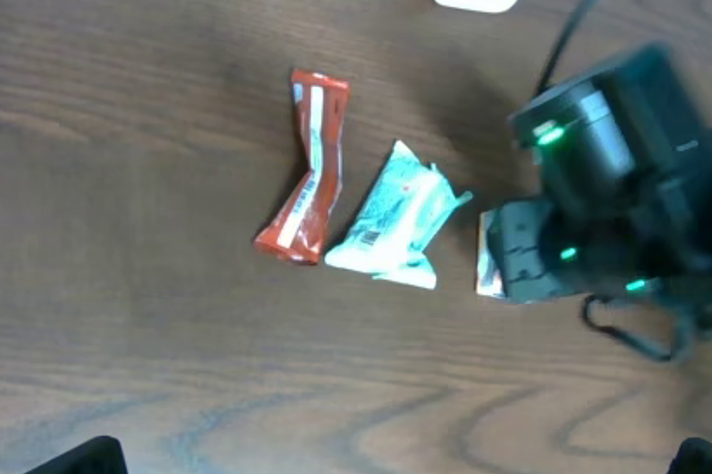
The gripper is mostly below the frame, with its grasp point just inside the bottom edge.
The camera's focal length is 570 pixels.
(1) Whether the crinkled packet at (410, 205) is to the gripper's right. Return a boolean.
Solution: True
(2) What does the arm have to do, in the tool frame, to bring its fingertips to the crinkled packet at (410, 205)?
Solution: Right by 0.4 in, down by 3.1 in and forward by 13.9 in
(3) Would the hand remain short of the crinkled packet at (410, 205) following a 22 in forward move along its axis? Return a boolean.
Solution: False
